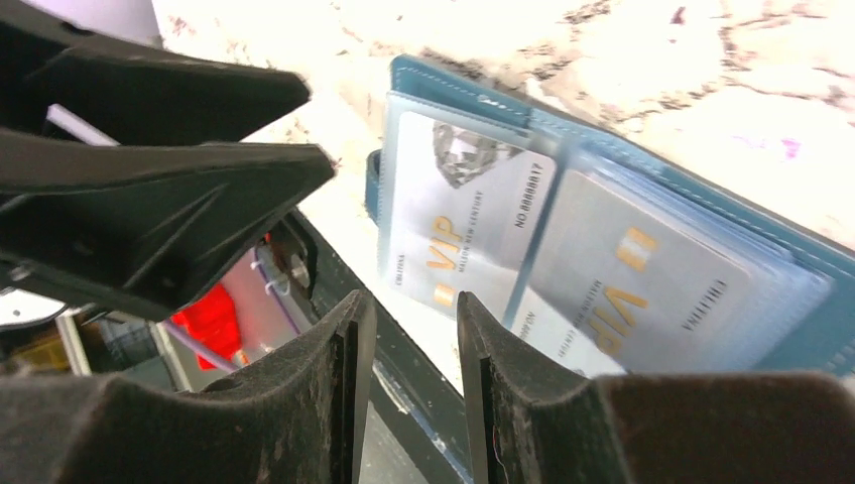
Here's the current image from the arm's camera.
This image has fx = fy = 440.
end effector tip to the card holder at [812, 345] distance: 10.6 centimetres
